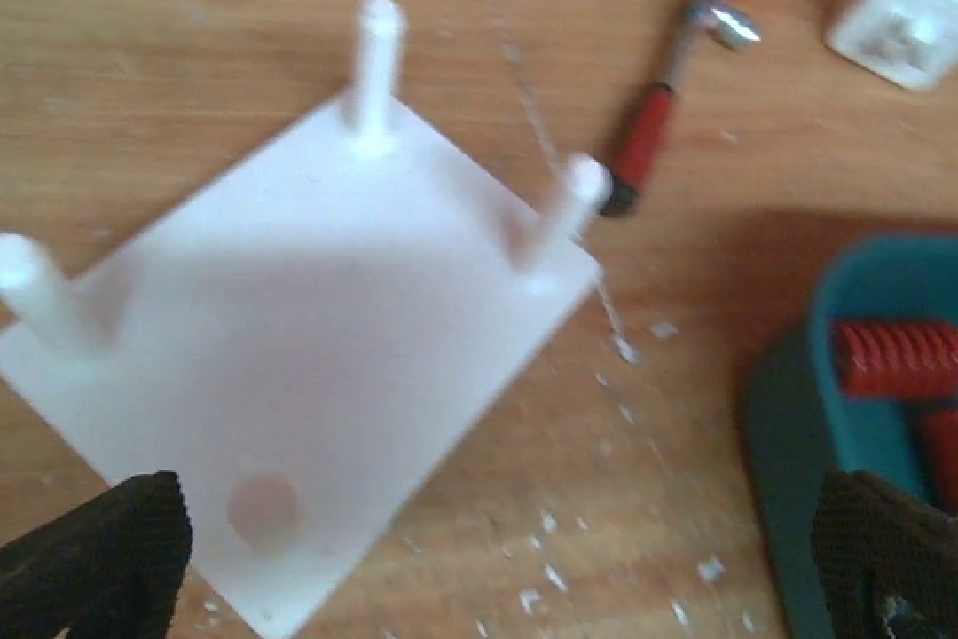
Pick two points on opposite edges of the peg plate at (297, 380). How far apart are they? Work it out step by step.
Physical size ≈ 15.8 cm
Opposite edges: (101, 475), (441, 135)
Size in pixels = √((441 - 101)² + (475 - 135)²) = 481 px
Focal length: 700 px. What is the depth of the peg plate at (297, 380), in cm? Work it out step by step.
Depth = focal length · physical size / size in pixels = 700 · 15.8 / 481 = 23.0 cm
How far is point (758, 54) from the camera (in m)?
0.35
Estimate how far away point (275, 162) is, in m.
0.24
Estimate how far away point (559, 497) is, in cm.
22.8
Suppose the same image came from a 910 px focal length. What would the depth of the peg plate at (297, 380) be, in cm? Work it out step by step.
Depth = focal length · physical size / size in pixels = 910 · 15.8 / 481 = 29.9 cm
